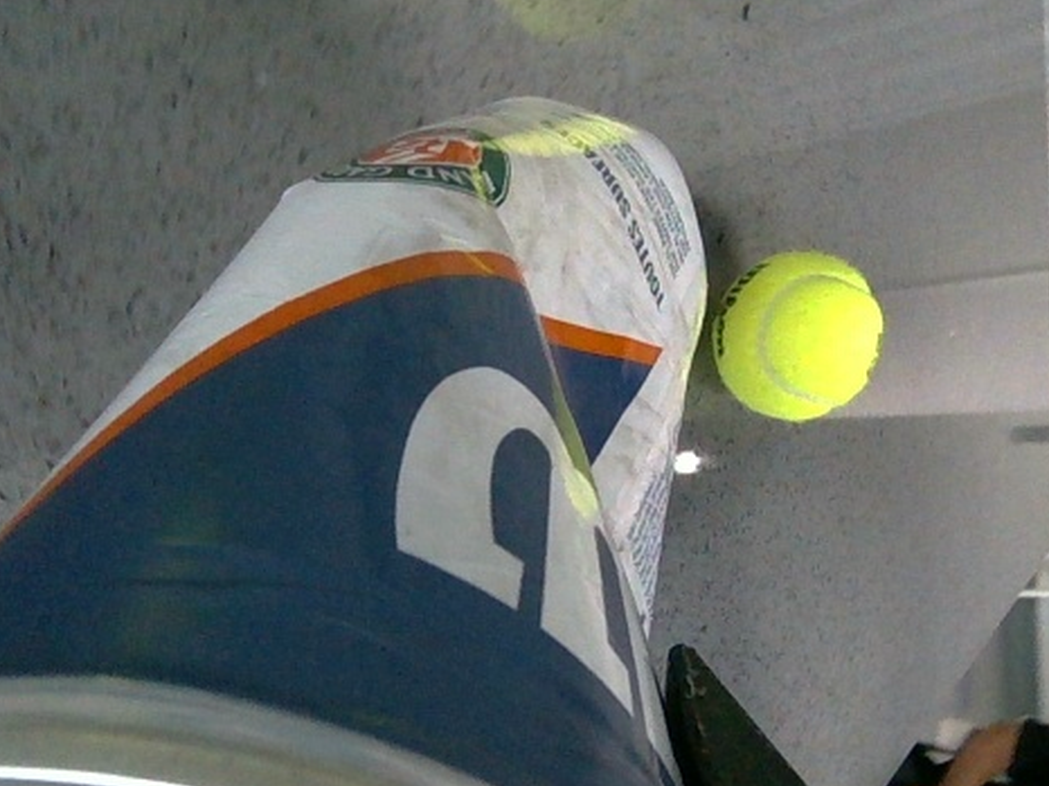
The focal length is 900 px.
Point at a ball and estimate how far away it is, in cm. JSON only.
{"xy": [800, 323], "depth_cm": 34.1}
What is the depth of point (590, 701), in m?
0.073
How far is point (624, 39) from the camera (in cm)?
34.1
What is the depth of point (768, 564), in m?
0.434
